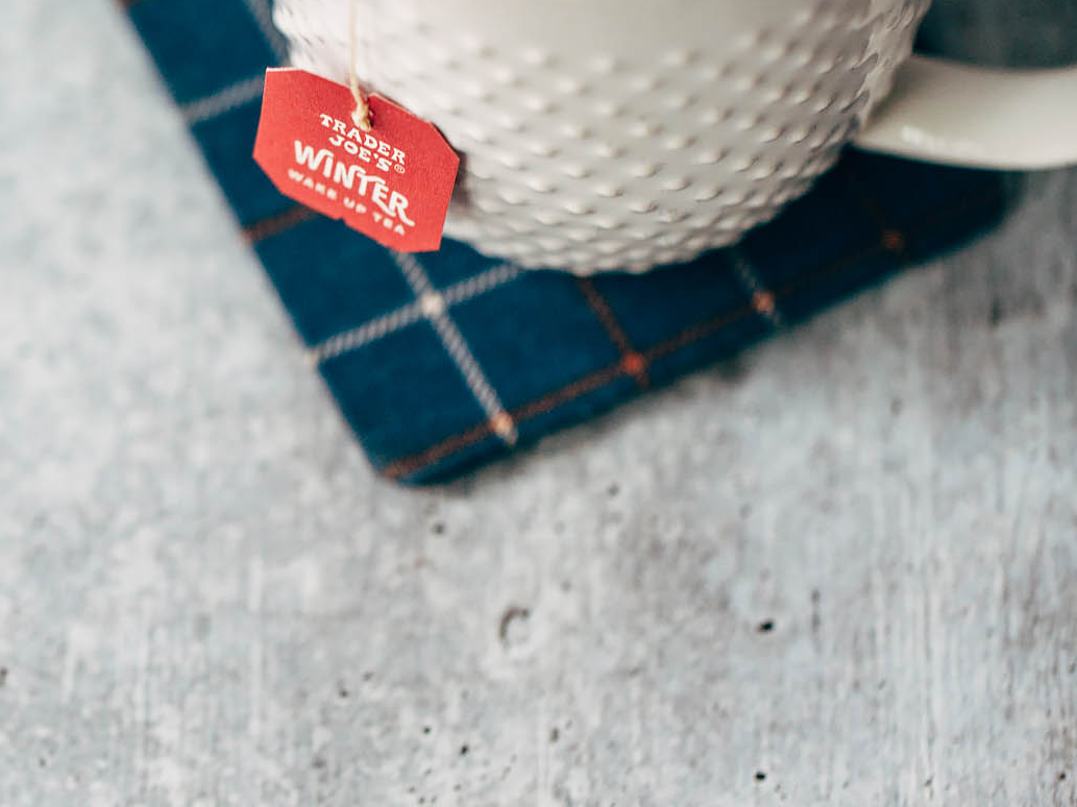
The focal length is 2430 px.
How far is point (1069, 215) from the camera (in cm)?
38.2
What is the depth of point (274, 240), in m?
0.374
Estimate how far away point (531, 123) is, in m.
0.294
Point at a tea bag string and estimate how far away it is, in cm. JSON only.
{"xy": [351, 0], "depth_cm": 28.9}
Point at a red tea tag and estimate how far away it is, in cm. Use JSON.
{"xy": [356, 159], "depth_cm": 31.3}
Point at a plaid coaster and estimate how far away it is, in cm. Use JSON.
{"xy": [460, 307], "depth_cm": 36.8}
